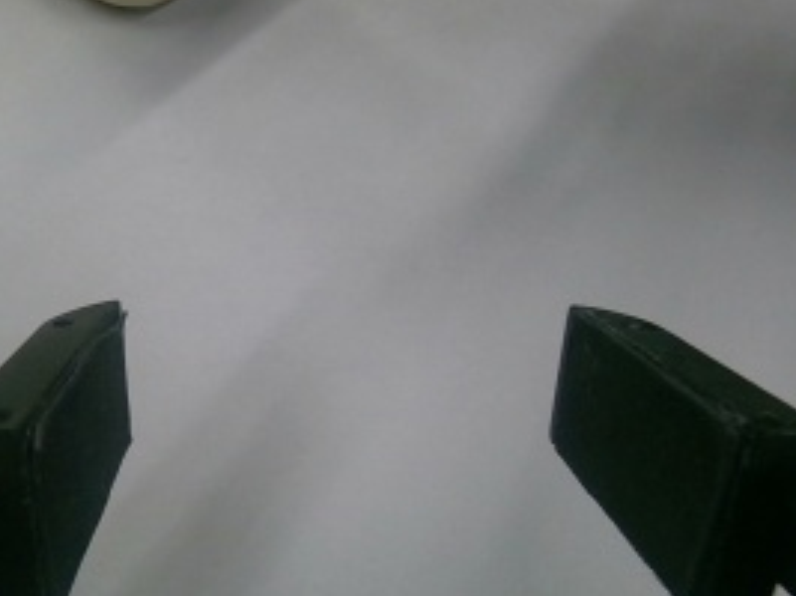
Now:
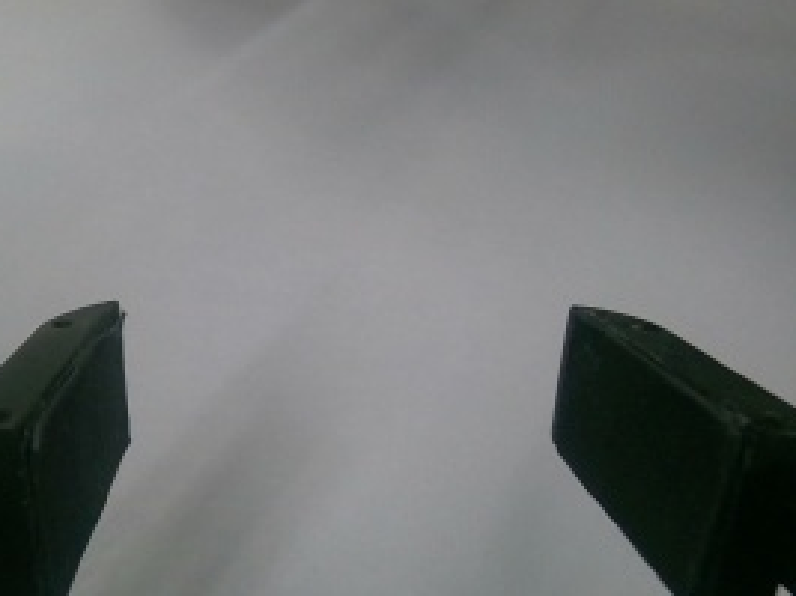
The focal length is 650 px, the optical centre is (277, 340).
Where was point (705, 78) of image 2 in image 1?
[672, 94]
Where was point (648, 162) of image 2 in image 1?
[612, 189]
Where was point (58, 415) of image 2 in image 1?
on the gripper
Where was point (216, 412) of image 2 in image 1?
[149, 494]
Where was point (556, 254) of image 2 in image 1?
[513, 297]
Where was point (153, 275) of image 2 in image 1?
hidden
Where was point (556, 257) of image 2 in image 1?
[513, 301]
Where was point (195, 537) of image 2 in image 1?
out of view
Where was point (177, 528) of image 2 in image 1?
out of view
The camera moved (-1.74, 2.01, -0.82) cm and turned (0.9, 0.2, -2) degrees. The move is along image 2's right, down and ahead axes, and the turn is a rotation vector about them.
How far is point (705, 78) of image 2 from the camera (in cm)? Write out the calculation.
Same point in image 1: (672, 94)
Lens distortion: small
With the camera's turn undone = (672, 94) rotated by (-0.9, -0.2, 2) degrees = (675, 120)
Disparity in y = 120 - 78 = 42 px
Pixels from centre = 120 - 340 = -220 px
Depth = (focal length * move down - pixels from centre * move ahead) / disparity = (650 * 2.01 - (-220) * (-0.82)) / 42 = (1306.5 - 180.4) / 42 = 1126.1 / 42 = 26.8 cm
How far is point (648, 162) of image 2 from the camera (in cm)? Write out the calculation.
Same point in image 1: (612, 189)
Lens distortion: small
With the camera's turn undone = (612, 189) rotated by (-0.9, -0.2, 2) degrees = (613, 212)
Disparity in y = 212 - 162 = 50 px
Pixels from centre = 212 - 340 = -128 px
Depth = (focal length * move down - pixels from centre * move ahead) / disparity = (650 * 2.01 - (-128) * (-0.82)) / 50 = (1306.5 - 104.96) / 50 = 1201.54 / 50 = 24.0 cm
